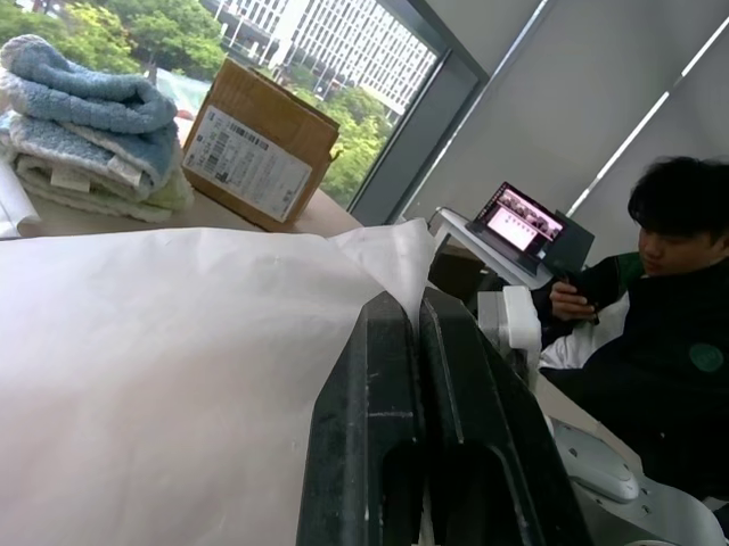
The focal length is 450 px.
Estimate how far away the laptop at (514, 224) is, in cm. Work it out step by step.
Actual size ~ 17.8 cm
Edges: (486, 205), (548, 248)
Size in pixels = sqrt((548 - 486)**2 + (248 - 205)**2) = 75 px
Distance = focal length * actual size / size in pixels = 450 * 17.8 / 75 = 106.8 cm
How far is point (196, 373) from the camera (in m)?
0.086
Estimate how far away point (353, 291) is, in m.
0.101
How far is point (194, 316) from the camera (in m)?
0.097
